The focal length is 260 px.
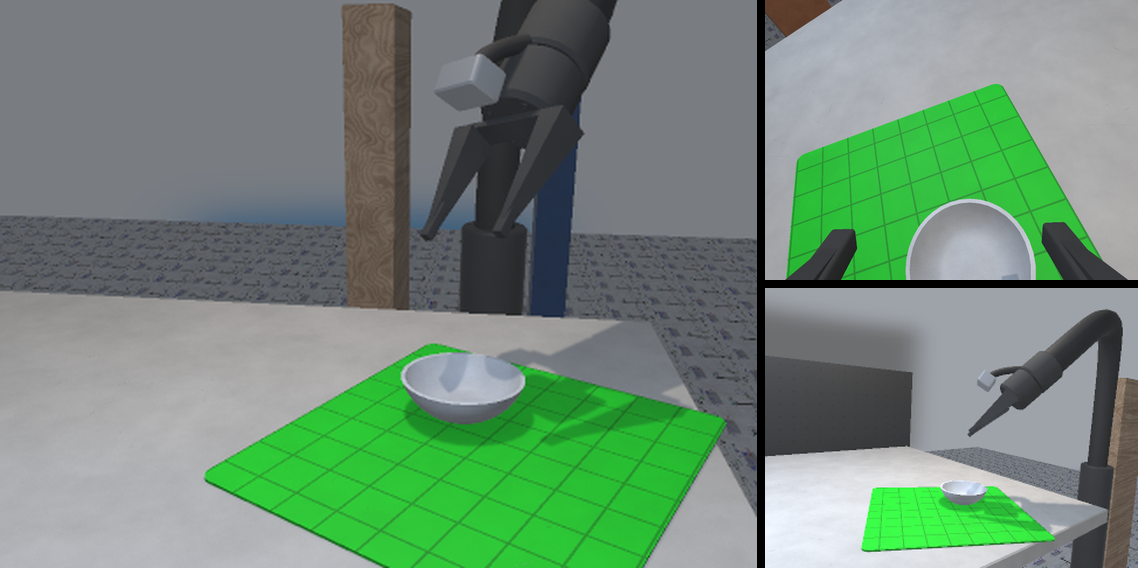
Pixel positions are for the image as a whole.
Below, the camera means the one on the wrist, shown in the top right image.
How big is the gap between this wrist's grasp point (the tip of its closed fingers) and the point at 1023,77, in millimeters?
243

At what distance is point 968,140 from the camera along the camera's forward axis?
25.9 centimetres

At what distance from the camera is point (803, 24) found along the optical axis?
71.19 inches

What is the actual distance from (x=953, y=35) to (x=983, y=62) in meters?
0.07

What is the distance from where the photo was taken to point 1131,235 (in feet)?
0.61

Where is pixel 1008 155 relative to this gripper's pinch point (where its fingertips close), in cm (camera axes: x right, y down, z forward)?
(5.4, -1.8, 15.3)

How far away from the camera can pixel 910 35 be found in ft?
1.25

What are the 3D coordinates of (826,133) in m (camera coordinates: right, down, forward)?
(-0.153, -0.009, 0.312)

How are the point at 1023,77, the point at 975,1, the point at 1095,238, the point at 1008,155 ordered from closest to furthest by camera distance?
the point at 1095,238 → the point at 1008,155 → the point at 1023,77 → the point at 975,1

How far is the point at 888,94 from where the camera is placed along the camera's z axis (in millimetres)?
324

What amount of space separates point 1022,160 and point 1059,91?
0.09 metres

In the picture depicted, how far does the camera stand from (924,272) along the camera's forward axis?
19.0 centimetres

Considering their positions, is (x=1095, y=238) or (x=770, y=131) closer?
(x=1095, y=238)

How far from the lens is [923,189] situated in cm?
24.2

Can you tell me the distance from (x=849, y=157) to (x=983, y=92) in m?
0.16

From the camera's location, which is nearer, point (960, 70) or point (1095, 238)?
point (1095, 238)

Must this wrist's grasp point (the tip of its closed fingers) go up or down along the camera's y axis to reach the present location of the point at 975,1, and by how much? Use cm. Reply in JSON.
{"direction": "up", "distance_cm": 24.4}

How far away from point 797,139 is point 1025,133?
271mm

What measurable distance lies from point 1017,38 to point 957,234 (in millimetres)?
251

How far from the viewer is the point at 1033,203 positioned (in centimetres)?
21.3

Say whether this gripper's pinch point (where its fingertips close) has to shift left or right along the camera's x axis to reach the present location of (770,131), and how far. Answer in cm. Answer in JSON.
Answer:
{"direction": "left", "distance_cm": 23.7}

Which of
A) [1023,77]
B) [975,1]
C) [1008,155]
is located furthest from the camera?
[975,1]

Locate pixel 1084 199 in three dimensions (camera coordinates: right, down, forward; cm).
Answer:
(10.8, 4.8, 20.8)

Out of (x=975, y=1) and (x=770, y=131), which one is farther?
(x=975, y=1)

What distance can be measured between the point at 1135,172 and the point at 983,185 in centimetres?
12.5

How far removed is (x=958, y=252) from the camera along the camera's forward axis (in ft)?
0.66

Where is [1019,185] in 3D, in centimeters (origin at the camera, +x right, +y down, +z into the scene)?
(5.9, 3.9, 22.4)
